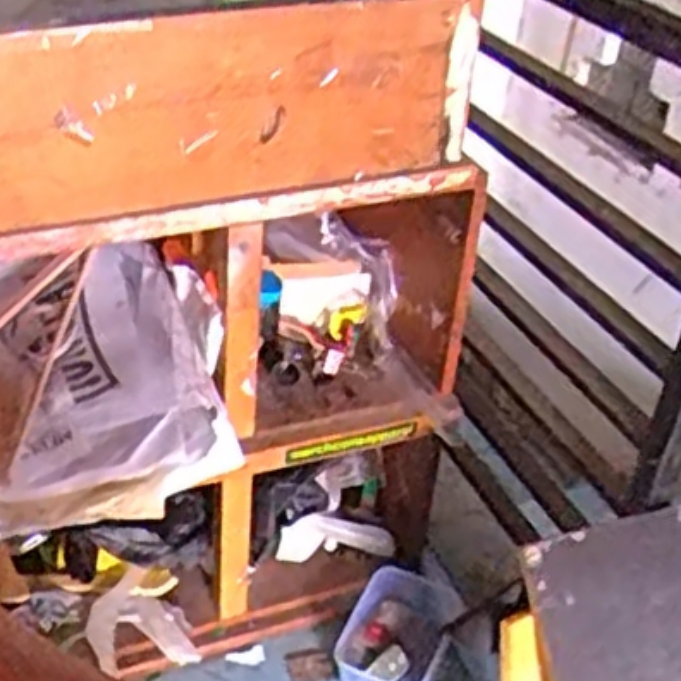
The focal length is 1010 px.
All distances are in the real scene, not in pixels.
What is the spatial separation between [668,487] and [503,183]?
42.9 cm

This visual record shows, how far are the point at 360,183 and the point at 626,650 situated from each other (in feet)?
2.031

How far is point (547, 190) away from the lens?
4.221 feet

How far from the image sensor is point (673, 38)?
106.2 centimetres

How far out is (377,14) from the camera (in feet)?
3.392

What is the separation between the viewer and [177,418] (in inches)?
47.39

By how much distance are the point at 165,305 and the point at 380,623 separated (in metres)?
0.611

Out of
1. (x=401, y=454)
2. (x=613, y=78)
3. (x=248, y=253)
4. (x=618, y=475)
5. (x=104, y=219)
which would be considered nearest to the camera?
(x=104, y=219)

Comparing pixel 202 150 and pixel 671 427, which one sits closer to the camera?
pixel 202 150

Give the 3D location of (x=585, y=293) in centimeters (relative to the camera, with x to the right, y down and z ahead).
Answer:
(29.6, -5.9, 127.0)

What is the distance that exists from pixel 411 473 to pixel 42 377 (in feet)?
2.045

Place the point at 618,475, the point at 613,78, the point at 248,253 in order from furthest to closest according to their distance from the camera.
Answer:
the point at 613,78, the point at 618,475, the point at 248,253

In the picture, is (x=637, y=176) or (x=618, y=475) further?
(x=637, y=176)

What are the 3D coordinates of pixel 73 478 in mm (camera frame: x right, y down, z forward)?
(-314, 162, 1165)

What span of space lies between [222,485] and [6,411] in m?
0.297

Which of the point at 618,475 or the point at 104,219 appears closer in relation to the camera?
the point at 104,219

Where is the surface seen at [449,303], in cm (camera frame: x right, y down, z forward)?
(14.5, -5.1, 138.8)

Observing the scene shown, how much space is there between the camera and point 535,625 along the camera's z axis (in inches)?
44.59

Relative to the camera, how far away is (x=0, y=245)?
0.971 m

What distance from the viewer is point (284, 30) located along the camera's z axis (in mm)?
1010

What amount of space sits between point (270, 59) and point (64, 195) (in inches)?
9.88

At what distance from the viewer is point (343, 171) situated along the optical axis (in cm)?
110.1

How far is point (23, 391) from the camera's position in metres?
1.236
